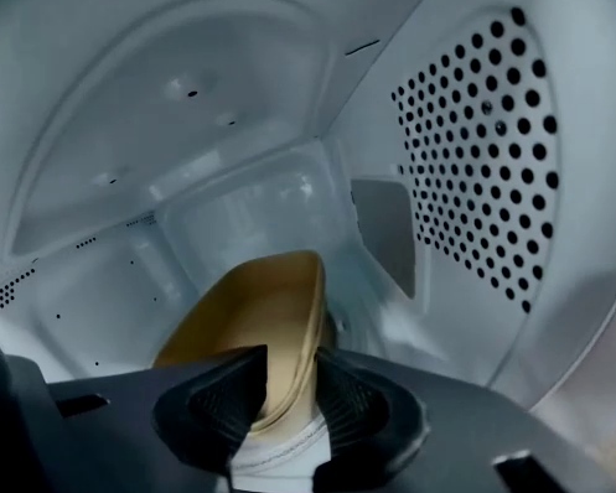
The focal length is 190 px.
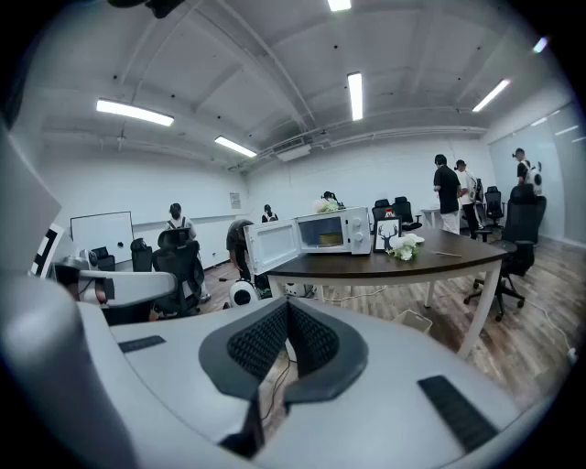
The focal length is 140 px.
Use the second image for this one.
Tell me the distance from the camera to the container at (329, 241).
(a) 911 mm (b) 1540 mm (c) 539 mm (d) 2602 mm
a
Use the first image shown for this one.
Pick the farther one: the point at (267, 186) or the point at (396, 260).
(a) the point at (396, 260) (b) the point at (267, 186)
b
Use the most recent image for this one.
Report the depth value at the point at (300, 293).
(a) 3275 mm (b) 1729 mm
b
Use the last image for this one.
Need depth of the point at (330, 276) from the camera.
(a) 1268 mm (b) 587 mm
b
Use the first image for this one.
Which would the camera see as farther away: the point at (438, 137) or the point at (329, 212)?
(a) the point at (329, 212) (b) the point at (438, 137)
a
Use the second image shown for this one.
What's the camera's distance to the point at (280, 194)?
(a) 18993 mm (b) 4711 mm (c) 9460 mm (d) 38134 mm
b
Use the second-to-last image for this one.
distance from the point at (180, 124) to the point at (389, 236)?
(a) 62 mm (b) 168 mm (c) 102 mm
b
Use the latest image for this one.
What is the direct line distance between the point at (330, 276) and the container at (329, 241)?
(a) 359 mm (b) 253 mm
a
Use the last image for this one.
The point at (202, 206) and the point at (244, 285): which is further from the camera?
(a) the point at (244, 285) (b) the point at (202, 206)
b
